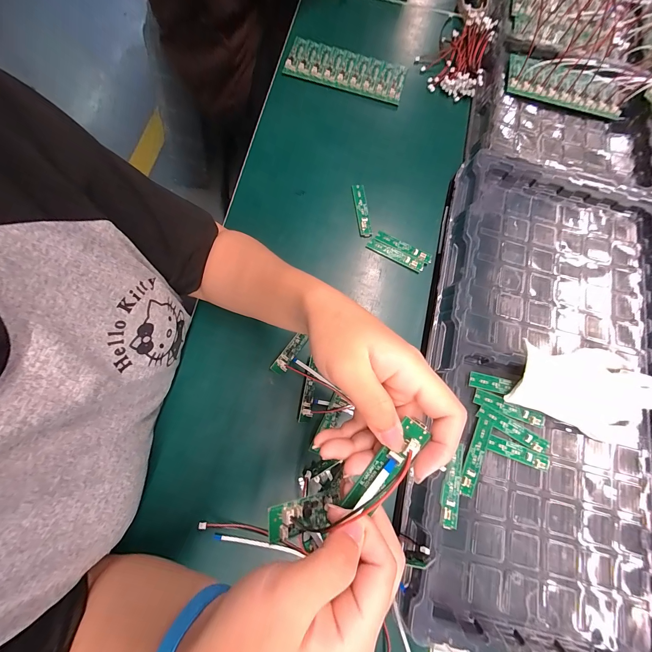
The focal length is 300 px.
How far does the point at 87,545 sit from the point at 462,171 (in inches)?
22.44

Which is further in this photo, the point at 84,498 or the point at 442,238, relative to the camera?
the point at 442,238

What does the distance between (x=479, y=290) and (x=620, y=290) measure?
19.6 cm

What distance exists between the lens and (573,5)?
49.7 centimetres

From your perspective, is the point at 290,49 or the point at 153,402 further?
the point at 290,49

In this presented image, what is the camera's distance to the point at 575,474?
0.333 metres

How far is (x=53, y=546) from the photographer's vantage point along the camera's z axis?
193 mm

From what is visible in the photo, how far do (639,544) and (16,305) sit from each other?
60.1cm

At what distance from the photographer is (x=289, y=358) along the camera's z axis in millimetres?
364

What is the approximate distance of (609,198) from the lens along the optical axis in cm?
40.7

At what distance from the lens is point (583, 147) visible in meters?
0.484

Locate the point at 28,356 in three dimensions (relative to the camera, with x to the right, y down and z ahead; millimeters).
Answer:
(-198, 20, 197)

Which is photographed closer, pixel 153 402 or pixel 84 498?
pixel 84 498

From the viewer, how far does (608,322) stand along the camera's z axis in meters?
0.378

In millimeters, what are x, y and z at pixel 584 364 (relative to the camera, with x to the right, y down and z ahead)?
(304, 46, 348)

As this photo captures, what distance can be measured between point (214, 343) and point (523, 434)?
38.1 cm

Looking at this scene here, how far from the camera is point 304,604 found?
0.130 metres

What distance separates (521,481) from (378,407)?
28.8 cm

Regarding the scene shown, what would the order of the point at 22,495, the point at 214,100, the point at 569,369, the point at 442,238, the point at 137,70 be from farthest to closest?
1. the point at 137,70
2. the point at 214,100
3. the point at 442,238
4. the point at 569,369
5. the point at 22,495

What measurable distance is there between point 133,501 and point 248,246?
25.1cm

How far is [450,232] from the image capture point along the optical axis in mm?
402

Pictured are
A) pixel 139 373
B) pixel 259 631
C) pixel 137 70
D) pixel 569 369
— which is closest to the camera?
pixel 259 631

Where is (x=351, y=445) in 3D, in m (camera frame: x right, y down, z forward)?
(0.016, 0.076, 0.187)
